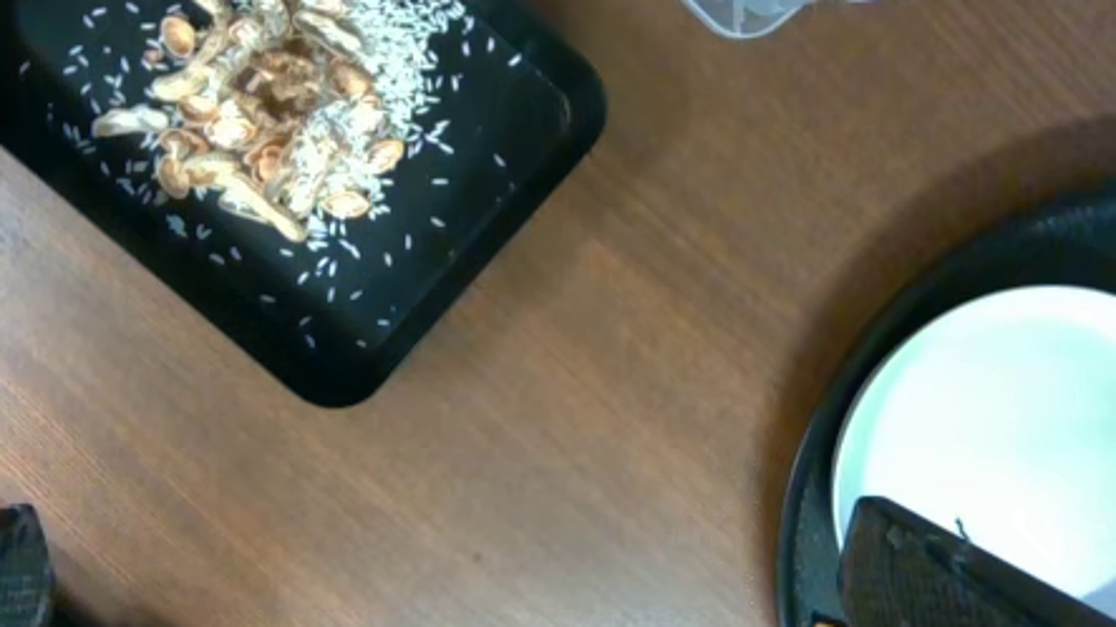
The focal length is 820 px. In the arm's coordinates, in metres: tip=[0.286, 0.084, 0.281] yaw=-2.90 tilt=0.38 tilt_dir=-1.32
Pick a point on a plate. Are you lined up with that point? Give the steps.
Plate: pixel (1041, 429)
Going straight down, the gripper lands at: (453, 286)
Error right in the picture ≈ 0.281 m
Error up in the picture ≈ -0.064 m
Picture right, in the arm's axes = (cos(yaw), sin(yaw)) = (cos(-2.90), sin(-2.90)) = (-0.971, -0.239)
Picture up, in the arm's axes = (-sin(yaw), cos(yaw)) = (0.239, -0.971)
Move = error right × picture right + error up × picture up = 0.281 × (-0.971, -0.239) + (-0.064) × (0.239, -0.971) = (-0.288, -0.005) m
Target = tip + move = (0.286, 0.084) + (-0.288, -0.005) = (-0.002, 0.079) m
Distance to move = √((-0.288)² + (-0.005)²) = 0.288 m
Lined up (within 0.02 m)? 0.288 ≥ 0.02, so no
